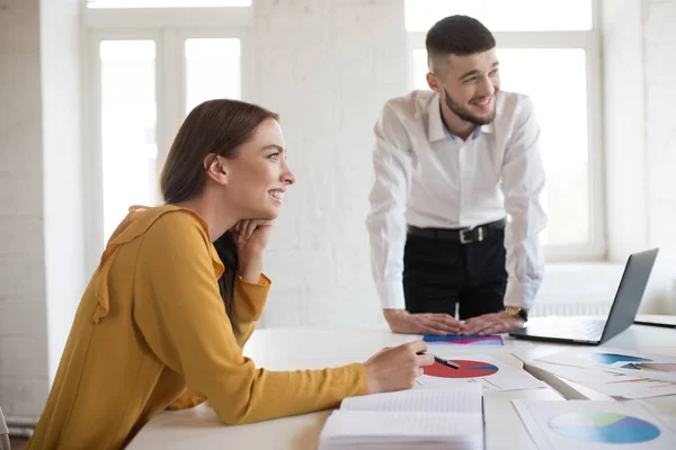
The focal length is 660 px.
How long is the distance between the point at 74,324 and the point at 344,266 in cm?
216

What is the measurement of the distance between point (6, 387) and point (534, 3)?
3236 millimetres

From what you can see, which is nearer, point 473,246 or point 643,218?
point 473,246

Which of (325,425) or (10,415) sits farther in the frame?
(10,415)

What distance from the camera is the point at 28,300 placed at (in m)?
2.94

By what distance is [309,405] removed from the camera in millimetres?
1044

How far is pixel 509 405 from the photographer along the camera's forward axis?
3.50 ft

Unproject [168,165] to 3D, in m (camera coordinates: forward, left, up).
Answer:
(1.30, 0.33, 0.12)

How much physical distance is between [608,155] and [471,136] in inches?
70.4

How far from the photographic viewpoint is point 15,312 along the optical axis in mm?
2938

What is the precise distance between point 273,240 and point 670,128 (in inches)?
78.0

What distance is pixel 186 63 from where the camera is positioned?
135 inches

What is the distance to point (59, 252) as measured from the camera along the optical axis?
309 centimetres

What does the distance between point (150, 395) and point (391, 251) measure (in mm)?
1054

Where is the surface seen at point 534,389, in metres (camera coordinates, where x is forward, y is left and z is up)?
(1.17, -0.35, -0.29)

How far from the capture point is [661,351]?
149 cm

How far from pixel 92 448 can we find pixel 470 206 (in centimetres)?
142

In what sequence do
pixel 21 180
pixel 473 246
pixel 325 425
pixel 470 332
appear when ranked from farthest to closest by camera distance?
pixel 21 180 > pixel 473 246 > pixel 470 332 > pixel 325 425

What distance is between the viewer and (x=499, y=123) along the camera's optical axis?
2047 mm

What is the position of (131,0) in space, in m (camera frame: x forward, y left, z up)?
(3.40, 1.06, 1.15)

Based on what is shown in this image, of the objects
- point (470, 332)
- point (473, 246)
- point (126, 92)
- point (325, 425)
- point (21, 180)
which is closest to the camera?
point (325, 425)

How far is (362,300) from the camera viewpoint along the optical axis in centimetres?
322

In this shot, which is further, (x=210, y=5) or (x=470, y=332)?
(x=210, y=5)
